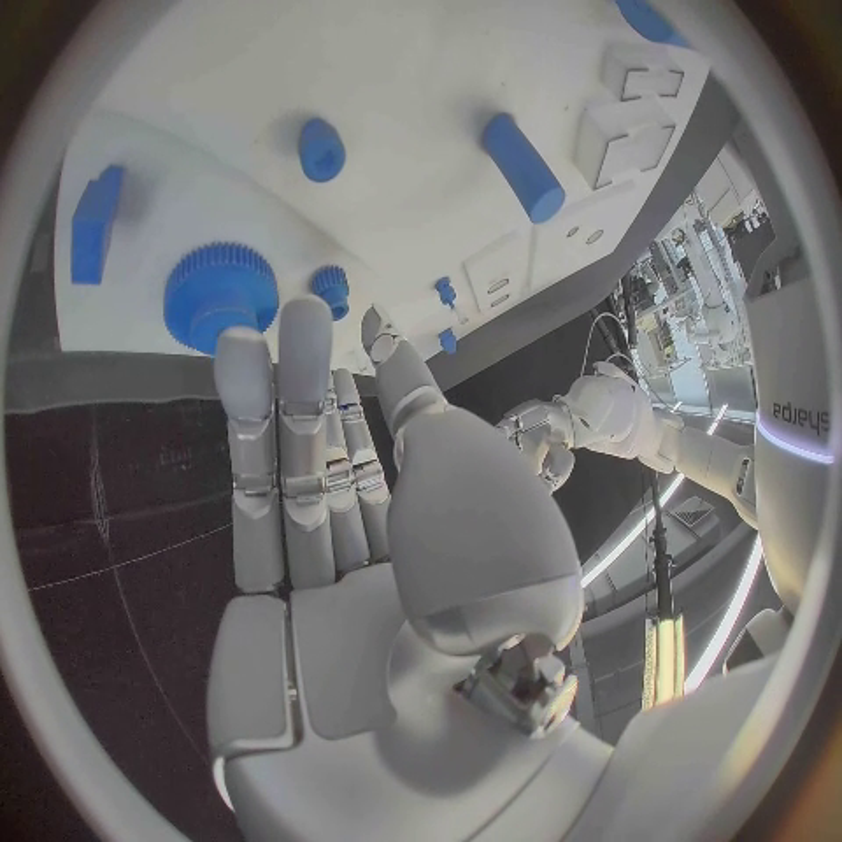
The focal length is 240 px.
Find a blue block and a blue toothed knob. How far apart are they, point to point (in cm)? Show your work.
Blue block: pixel (527, 174), depth ~ 6.1 cm
Blue toothed knob: pixel (332, 281), depth ~ 11.8 cm
Difference in the image plane ~ 8.6 cm
Depth difference = 11.8 - 6.1 = 5.7 cm
Straight-line distance = sqrt(difference in the image plane**2 + depth difference**2) = sqrt(8.6**2 + 5.7**2) = 10.3 cm
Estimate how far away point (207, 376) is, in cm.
14.2
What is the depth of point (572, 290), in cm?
33.9
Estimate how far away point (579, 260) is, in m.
0.230
